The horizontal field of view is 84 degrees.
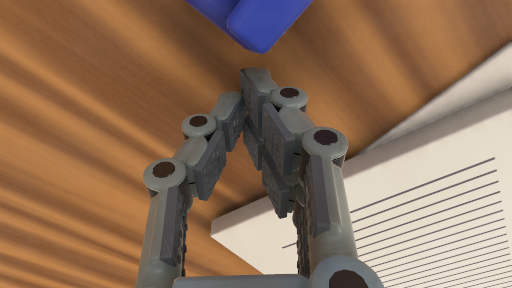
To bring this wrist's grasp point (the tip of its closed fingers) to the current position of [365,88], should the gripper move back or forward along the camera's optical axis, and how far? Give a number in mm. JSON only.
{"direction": "forward", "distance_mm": 22}

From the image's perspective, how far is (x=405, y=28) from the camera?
145 mm

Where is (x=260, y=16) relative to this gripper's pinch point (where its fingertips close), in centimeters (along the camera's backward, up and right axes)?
(5.3, 2.6, 0.7)

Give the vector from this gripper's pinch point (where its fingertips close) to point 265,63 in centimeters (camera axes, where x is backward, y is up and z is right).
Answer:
(-1.0, 2.8, 1.1)

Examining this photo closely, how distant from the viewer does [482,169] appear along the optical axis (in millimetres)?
184

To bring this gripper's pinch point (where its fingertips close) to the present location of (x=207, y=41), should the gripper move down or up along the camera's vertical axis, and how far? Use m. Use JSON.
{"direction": "up", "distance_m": 0.037}

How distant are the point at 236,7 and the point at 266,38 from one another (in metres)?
0.014

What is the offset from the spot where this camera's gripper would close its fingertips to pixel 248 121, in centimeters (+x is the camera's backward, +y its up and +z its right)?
(-0.1, -0.4, 0.2)

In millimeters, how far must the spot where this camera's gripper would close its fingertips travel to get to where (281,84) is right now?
33

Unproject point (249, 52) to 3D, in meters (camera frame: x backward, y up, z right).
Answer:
(-0.151, 0.048, -0.003)

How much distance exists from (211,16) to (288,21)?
0.028m

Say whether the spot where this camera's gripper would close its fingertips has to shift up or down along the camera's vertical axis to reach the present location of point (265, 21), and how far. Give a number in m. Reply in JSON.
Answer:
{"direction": "up", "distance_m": 0.025}

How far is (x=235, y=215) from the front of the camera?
0.734 feet

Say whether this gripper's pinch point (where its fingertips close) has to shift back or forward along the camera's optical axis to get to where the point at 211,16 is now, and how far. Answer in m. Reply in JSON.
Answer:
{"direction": "back", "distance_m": 0.044}

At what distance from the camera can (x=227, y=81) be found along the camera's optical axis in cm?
16.1

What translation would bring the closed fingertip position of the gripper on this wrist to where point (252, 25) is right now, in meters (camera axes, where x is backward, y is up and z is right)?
(0.051, 0.024, 0.005)

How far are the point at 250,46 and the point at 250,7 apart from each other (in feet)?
0.042

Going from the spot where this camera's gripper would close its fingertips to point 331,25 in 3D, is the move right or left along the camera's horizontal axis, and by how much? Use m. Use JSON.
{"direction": "right", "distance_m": 0.044}

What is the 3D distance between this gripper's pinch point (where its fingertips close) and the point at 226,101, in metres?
0.013

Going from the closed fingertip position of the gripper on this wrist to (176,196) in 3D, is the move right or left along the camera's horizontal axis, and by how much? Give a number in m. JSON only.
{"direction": "left", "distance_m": 0.020}
